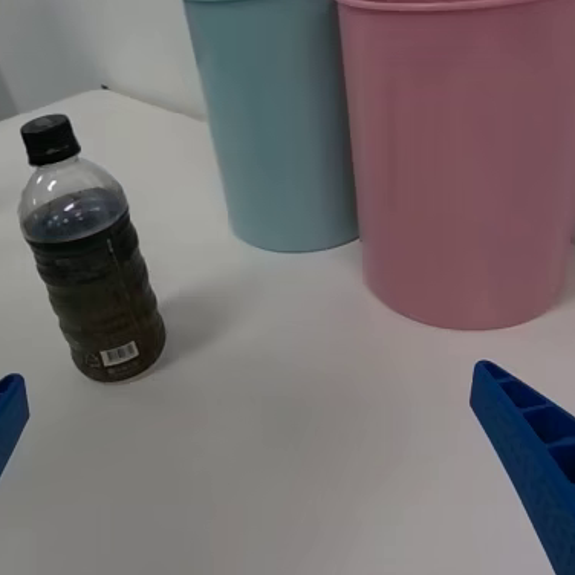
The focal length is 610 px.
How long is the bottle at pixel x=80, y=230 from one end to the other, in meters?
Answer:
It comes to about 0.182 m.
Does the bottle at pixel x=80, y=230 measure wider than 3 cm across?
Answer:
yes
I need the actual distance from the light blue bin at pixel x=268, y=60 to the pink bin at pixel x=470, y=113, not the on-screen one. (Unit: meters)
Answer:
About 0.162 m, straight-line.
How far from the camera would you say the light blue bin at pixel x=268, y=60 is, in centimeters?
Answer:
The light blue bin at pixel x=268, y=60 sits about 43.9 cm away.
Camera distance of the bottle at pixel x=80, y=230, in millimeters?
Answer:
Approximately 360 mm.
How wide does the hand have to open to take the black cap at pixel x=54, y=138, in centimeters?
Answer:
Just about 2.8 cm.
